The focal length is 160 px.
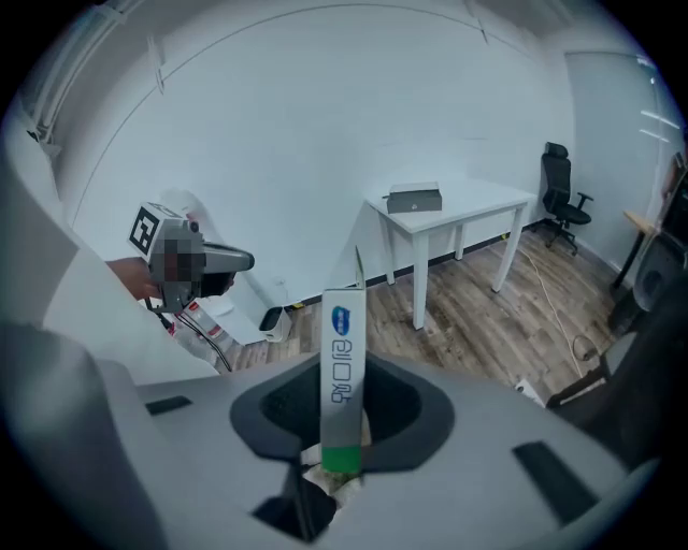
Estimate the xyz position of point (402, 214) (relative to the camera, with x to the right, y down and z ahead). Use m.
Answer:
(0.233, -0.238, 0.614)

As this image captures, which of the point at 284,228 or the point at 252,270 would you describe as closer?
the point at 284,228

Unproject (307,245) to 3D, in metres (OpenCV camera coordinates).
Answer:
(-0.255, -0.191, 1.098)

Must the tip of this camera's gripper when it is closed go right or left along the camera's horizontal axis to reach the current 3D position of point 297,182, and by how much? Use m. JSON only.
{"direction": "left", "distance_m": 0.270}

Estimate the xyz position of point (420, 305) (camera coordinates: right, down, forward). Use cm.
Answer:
(42.3, 18.1, 84.6)

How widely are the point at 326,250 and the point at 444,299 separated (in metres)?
0.941

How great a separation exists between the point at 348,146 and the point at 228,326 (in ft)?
4.757

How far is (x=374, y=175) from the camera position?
35.43 inches

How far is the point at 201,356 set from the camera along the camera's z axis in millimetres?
1051

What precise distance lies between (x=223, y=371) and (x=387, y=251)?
1.700 m

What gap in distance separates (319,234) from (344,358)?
3.410 ft

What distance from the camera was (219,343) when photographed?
1176mm

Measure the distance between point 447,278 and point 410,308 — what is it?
0.446m

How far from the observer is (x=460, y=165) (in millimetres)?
901

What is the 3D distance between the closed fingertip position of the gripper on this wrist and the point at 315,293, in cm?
127.5

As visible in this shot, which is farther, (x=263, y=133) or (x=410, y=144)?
(x=410, y=144)

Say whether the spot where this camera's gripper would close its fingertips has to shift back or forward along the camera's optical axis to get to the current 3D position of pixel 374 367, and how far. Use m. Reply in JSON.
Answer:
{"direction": "back", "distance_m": 0.019}

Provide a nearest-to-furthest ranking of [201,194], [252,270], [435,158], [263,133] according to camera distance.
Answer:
[263,133], [201,194], [435,158], [252,270]

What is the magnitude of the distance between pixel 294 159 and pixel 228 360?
162.4 cm

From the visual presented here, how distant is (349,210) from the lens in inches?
39.50

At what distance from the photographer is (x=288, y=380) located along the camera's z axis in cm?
6.7

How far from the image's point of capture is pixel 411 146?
0.815 m

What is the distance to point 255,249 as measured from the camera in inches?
41.02

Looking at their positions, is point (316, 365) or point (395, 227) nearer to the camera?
point (316, 365)

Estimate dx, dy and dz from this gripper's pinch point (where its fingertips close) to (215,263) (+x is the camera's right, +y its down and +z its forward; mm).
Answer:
(-163, -65, 74)

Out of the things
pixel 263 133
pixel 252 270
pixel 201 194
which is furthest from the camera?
pixel 252 270

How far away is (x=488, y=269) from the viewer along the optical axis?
114.5 centimetres
